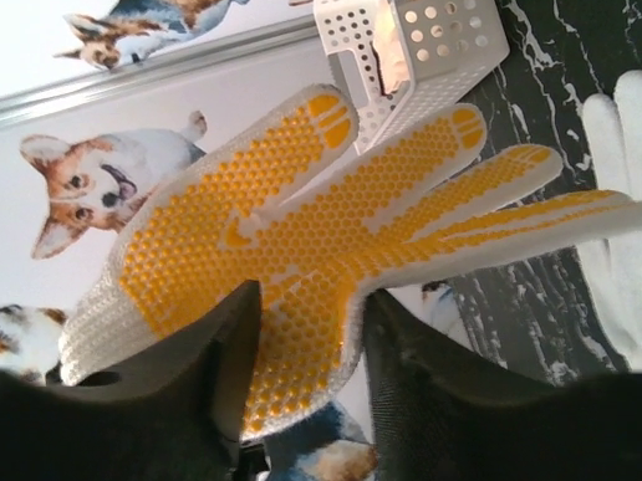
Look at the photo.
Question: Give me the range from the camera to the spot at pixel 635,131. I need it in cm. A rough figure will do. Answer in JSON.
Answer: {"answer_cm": 26}

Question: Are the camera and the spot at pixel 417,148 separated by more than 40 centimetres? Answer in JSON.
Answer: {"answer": false}

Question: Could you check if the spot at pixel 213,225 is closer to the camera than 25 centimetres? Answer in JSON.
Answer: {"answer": true}

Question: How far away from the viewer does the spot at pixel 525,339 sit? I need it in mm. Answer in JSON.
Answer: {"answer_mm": 506}

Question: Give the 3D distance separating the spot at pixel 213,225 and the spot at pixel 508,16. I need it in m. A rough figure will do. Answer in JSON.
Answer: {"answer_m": 0.31}

